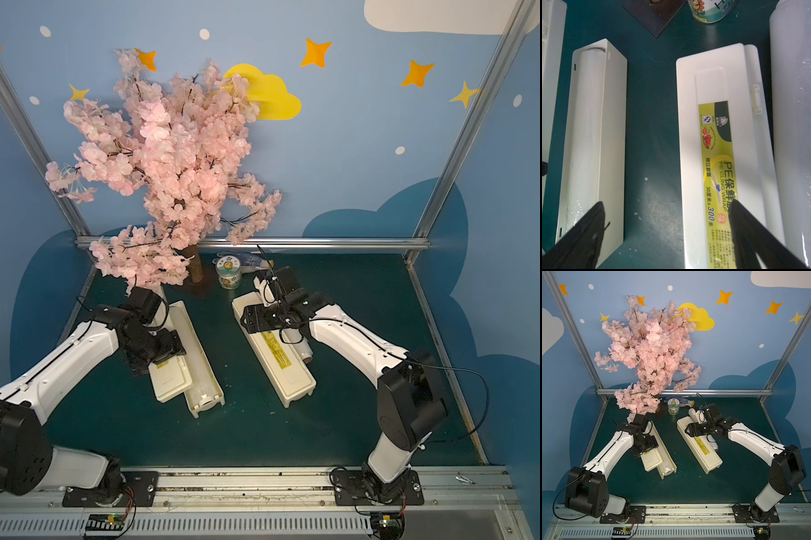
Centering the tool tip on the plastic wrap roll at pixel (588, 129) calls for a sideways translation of 13 centimetres to the left.
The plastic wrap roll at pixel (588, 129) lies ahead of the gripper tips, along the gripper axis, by 16 centimetres.
